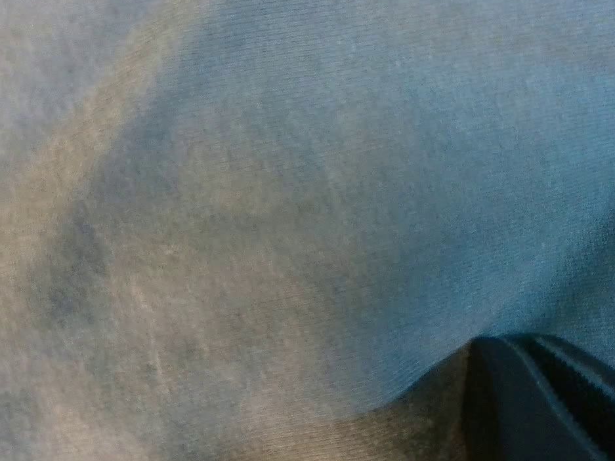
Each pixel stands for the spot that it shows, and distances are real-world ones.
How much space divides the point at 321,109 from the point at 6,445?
0.08 metres

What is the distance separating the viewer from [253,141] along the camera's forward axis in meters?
0.10

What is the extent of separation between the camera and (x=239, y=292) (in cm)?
10.4

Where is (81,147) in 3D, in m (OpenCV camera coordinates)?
(-0.037, -0.013, 0.095)

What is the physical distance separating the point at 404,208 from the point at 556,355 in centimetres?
3.4

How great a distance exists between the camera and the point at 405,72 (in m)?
0.10

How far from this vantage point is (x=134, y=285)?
0.10 m

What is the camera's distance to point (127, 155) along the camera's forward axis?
0.318 ft

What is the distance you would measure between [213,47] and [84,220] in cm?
3.6

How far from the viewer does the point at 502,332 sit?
0.354 feet

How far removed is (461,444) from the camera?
10.6 cm

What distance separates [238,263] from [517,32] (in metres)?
0.06

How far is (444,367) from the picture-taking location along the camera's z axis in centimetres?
10.7

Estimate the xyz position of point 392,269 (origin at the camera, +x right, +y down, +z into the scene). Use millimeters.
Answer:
(15, 7, 104)

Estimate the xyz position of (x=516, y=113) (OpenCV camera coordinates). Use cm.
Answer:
(3.5, -2.0, 10.2)

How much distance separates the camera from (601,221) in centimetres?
10.6

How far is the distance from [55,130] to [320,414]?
0.07 metres

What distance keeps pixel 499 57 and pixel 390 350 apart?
0.175ft
